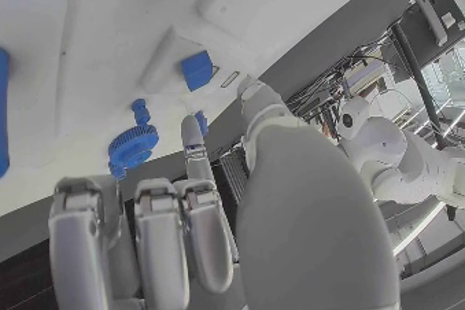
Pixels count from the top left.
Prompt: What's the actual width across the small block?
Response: approx. 2.3 cm

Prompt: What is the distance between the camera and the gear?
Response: approx. 18.1 cm

